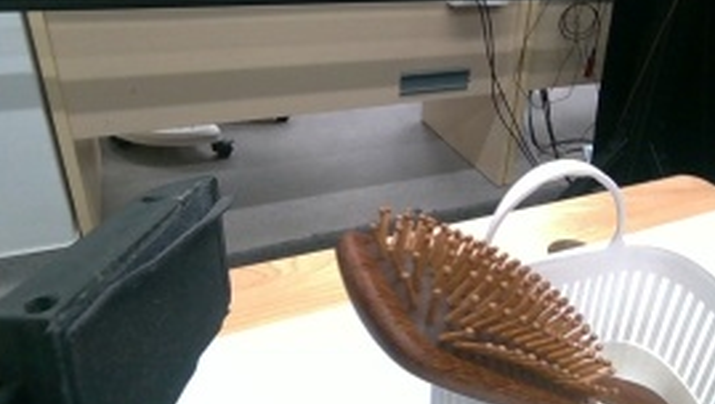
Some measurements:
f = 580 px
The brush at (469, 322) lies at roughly 19 centimeters from the camera.
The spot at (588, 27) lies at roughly 160 centimeters from the camera.
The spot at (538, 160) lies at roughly 177 centimeters from the camera.
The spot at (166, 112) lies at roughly 137 centimeters from the camera.
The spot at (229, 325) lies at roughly 43 centimeters from the camera.
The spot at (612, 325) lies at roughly 33 centimeters from the camera.
